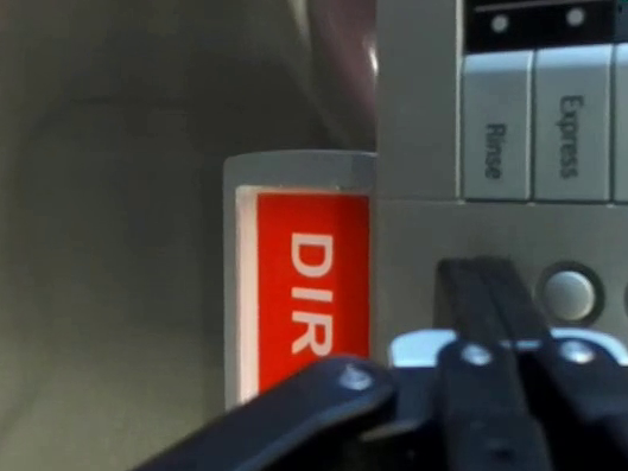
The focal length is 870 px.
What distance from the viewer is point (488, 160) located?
0.596 feet

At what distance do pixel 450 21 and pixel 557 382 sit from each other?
0.306ft

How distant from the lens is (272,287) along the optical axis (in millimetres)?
235

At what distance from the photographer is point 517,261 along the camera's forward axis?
0.180 metres

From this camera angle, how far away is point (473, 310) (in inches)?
5.66

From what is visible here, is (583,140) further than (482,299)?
Yes

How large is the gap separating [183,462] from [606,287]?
10.0 centimetres

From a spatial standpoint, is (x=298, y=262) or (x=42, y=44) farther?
(x=42, y=44)

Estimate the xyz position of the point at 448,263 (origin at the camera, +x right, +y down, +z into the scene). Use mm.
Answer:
(25, 5, 165)

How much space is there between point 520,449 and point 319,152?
13.0 cm

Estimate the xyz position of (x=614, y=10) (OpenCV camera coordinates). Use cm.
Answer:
(5.8, -4.4, 16.7)

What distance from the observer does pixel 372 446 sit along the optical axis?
0.397 ft

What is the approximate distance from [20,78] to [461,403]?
26.9 centimetres

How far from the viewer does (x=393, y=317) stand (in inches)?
7.88

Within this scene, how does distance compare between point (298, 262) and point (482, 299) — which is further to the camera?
point (298, 262)

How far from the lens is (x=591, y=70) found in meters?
0.169

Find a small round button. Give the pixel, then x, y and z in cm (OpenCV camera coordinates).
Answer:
(571, 293), at (5.1, 1.2, 17.4)

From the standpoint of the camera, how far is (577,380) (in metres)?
0.121
